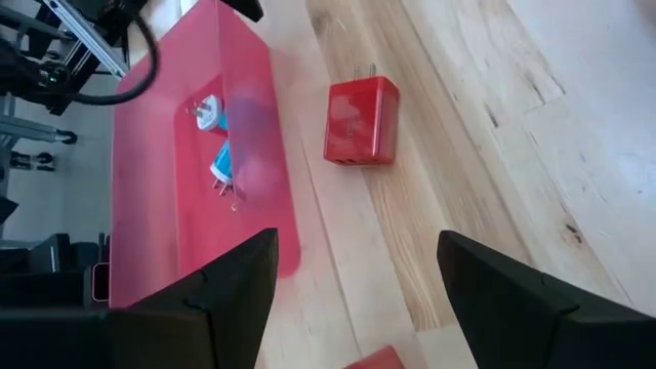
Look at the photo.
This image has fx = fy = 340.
Operator: If I'm looking through this camera, how far away is the red blocky adapter seen at x=363, y=106?
Robot: 0.231 m
Operator: Looking at the gripper, is the red blocky adapter seen at x=363, y=106 off to its left or its right?
Robot: right
Operator: Determine, in the wrist camera frame, whether the TCP must shift up or down to point straight at the red blocky adapter seen at x=363, y=106.
Robot: up
